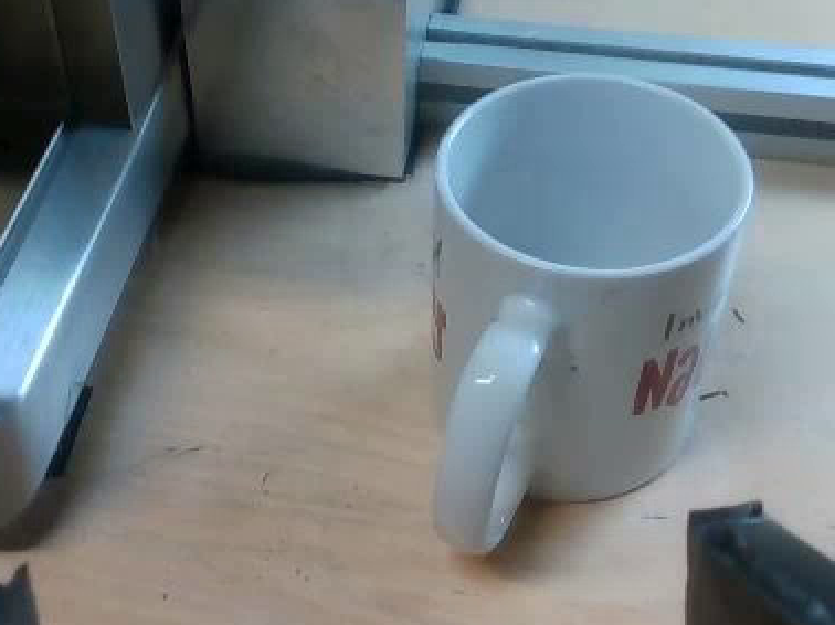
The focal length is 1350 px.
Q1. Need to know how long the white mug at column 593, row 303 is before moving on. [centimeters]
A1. 12.1 centimeters

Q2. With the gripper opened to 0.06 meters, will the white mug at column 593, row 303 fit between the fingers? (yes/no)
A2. no

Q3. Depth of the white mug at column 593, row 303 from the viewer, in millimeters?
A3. 333 millimeters

